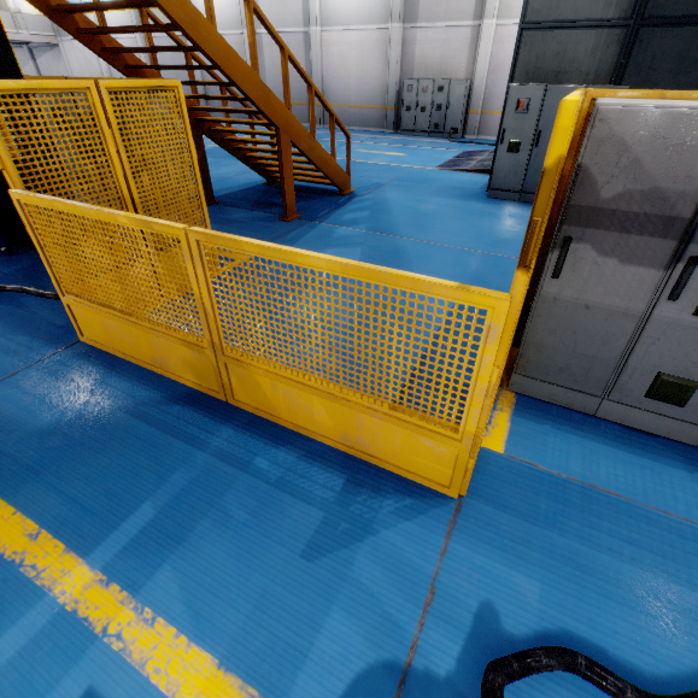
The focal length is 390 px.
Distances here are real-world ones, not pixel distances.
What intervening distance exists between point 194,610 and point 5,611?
977 millimetres

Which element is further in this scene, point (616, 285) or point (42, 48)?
point (42, 48)

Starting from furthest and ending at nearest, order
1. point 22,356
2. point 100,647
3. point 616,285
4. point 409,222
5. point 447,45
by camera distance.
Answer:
point 447,45 > point 409,222 > point 22,356 > point 616,285 > point 100,647

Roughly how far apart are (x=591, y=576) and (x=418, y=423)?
4.13 feet

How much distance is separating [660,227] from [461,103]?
56.4 ft

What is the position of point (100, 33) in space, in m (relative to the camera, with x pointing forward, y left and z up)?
(5.32, 3.44, 4.39)

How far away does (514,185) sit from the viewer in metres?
8.40

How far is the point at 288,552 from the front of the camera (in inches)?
90.5

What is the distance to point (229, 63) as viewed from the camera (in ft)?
17.1

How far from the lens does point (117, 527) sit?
95.7 inches

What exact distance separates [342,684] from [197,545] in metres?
1.09

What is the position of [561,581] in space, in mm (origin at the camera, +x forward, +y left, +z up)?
(2157, -1185, -1294)

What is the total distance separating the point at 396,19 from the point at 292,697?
2121cm

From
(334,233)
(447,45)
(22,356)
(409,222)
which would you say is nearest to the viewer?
(22,356)

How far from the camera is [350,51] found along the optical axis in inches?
696

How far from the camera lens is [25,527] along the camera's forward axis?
2.43m

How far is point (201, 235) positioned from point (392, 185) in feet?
27.5

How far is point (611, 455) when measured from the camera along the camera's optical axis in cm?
286

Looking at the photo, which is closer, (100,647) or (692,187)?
(100,647)

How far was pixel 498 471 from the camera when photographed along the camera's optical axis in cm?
274

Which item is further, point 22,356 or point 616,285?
point 22,356

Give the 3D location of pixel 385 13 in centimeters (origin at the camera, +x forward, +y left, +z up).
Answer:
(1629, -158, 1446)

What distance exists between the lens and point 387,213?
7.73 metres
